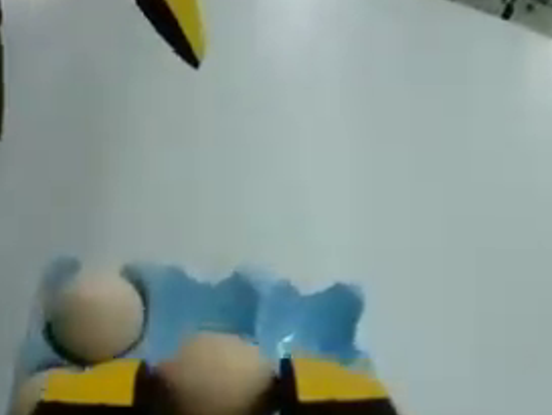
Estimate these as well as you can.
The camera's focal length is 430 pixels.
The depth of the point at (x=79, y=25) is 30.7cm.
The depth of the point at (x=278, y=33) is 35.1cm.
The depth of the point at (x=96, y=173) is 23.2cm.
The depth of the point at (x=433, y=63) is 38.1cm.
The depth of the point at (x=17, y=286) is 18.3cm.
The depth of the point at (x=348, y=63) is 34.6cm.
